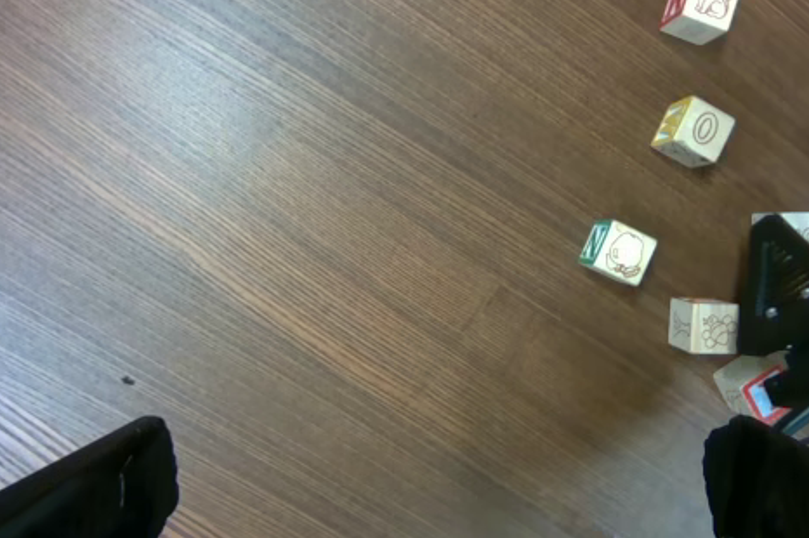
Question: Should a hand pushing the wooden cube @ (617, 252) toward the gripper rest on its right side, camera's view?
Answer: Yes.

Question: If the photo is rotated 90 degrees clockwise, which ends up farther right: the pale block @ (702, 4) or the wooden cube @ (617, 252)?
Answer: The pale block.

